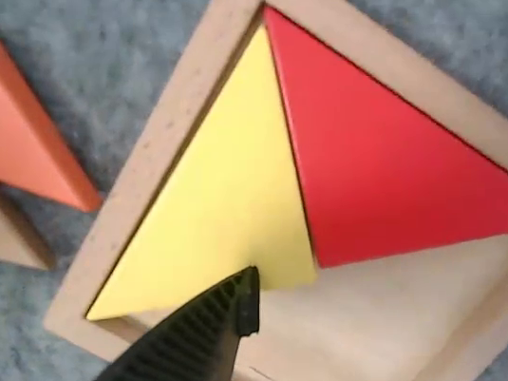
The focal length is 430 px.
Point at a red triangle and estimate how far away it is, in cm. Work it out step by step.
Pixel: (394, 184)
Edge pixels: (317, 255), (419, 110)
Size in the image = sqrt((419 - 317)^2 + (255 - 110)^2) = 177 px
Actual size ≈ 5.0 cm
Depth = focal length * actual size / size in the image = 430 * 5.0 / 177 = 12.1 cm
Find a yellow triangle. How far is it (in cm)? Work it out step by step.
Pixel: (227, 213)
Edge pixels: (174, 172), (312, 254)
Size in the image = sqrt((312 - 174)^2 + (254 - 172)^2) = 161 px
Actual size ≈ 4.9 cm
Depth = focal length * actual size / size in the image = 430 * 4.9 / 161 = 13.1 cm
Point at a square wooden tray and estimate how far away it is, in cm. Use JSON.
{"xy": [362, 354], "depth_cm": 14.9}
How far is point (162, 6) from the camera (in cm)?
13.6
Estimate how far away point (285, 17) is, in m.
0.112
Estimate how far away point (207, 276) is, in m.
0.140
